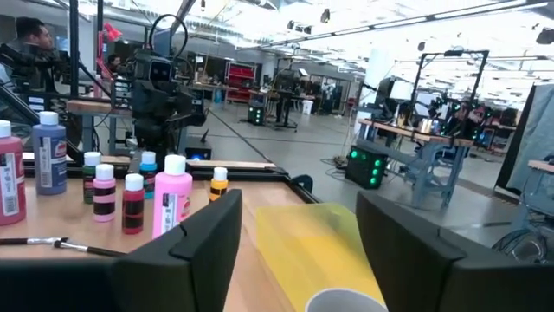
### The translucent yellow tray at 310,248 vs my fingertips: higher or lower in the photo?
Lower.

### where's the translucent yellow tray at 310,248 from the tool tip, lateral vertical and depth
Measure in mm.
52 millimetres right, 287 millimetres down and 325 millimetres forward.

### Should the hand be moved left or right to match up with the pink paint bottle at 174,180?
Left.

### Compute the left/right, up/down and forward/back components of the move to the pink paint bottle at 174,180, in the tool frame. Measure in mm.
148 millimetres left, 111 millimetres down and 245 millimetres forward.

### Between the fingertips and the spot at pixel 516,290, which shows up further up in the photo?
The fingertips.

